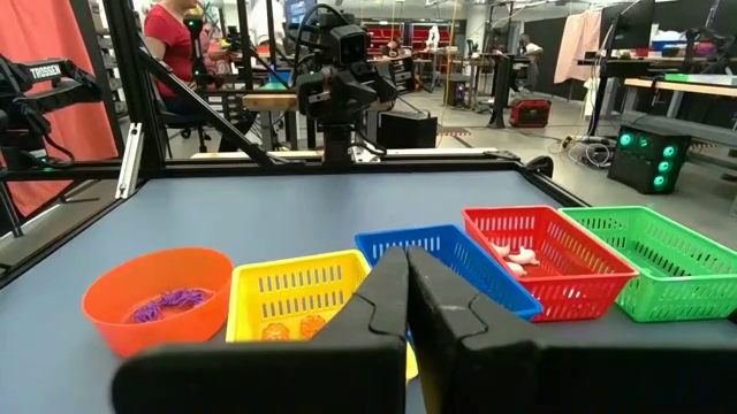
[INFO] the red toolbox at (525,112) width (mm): 425
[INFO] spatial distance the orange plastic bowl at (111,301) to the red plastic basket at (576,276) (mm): 402
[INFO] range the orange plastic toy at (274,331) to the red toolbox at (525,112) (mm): 4385
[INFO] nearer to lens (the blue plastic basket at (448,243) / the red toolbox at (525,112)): blue plastic basket
